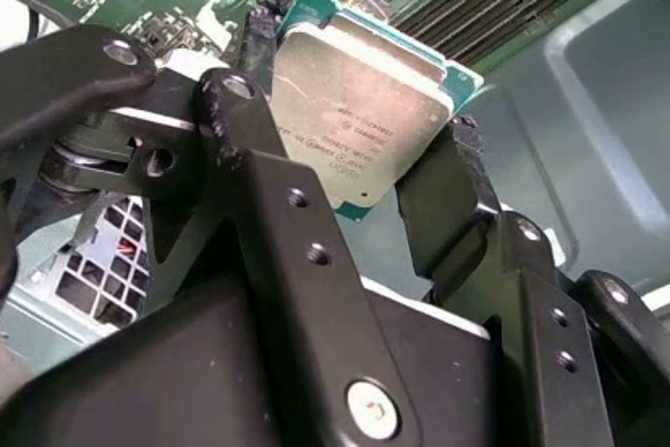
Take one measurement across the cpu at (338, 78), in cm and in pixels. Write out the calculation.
Actual span: about 4.5 cm
Edges: (281, 26), (421, 155)
Apparent span = sqrt((421 - 281)^2 + (155 - 26)^2) = 190 px
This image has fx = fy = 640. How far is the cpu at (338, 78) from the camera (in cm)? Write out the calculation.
Depth = focal length * actual span / apparent span = 640 * 4.5 / 190 = 15.2 cm
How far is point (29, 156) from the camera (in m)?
0.09
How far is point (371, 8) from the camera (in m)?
0.28
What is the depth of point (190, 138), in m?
0.11
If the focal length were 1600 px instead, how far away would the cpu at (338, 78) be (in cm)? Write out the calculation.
Depth = focal length * actual span / apparent span = 1600 * 4.5 / 190 = 37.9 cm
